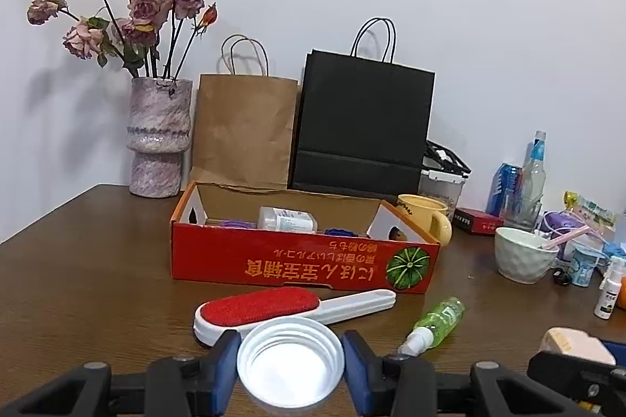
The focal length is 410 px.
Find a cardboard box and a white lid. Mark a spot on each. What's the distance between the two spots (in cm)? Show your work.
Cardboard box: pixel (205, 253), depth ≈ 45.9 cm
White lid: pixel (289, 359), depth ≈ 13.8 cm
Difference across the image ≈ 10.2 cm
Depth difference = 45.9 - 13.8 = 32.1 cm
Straight-line distance = √(difference across the image² + depth difference²) = √(10.2² + 32.1²) = 33.7 cm
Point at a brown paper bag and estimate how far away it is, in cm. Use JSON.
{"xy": [244, 115], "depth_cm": 79.3}
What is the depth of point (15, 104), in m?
0.803
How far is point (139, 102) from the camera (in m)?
0.719
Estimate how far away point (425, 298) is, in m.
0.506
